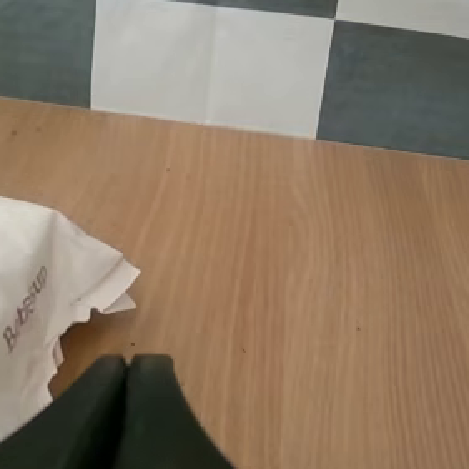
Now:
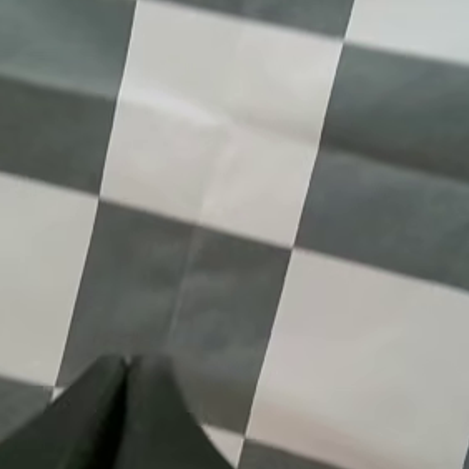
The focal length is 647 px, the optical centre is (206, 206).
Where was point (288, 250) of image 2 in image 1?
out of view
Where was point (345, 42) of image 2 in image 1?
out of view
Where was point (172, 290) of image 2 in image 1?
out of view
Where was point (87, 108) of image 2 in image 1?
out of view
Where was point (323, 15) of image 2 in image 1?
out of view
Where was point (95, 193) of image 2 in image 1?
out of view
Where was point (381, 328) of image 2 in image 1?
out of view
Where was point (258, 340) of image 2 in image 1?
out of view
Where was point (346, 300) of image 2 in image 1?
out of view
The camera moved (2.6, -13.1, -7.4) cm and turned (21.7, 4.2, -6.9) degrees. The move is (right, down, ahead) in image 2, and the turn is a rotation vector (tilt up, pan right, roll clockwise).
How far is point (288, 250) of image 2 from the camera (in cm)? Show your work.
Same point in image 1: out of view, so can't triangulate
Estimated depth ~ 48.4 cm
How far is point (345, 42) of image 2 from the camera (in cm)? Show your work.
Same point in image 1: out of view, so can't triangulate
Estimated depth ~ 45.7 cm
